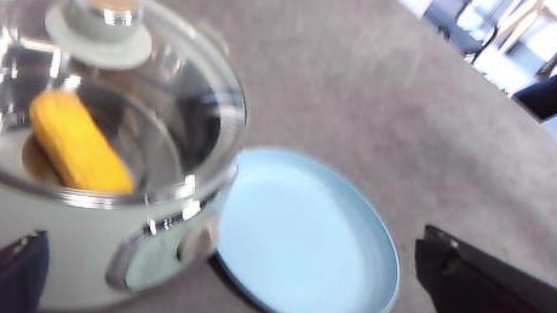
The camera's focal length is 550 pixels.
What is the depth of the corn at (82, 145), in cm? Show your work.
Actual span ~ 4.3 cm
Opposite edges: (53, 165), (102, 132)
Span in pixels = sqrt((102 - 53)**2 + (165 - 132)**2) = 59 px
Depth = focal length * actual span / span in pixels = 550 * 4.3 / 59 = 40.1 cm
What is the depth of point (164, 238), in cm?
35.5
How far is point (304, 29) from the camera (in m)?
0.85
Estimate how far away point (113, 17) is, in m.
0.34
